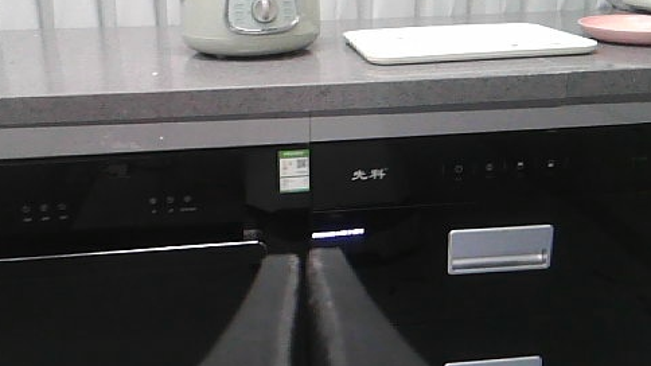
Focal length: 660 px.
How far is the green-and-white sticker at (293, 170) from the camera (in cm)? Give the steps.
Real size ≈ 6.3 cm
Opposite edges: (293, 150), (293, 191)
Apparent size = 191 - 150 = 41 px
Depth = focal length × real size / apparent size = 660 × 6.3 / 41 = 101.4 cm
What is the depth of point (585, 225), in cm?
103.6
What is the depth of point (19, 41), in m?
1.340
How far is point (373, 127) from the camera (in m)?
0.956
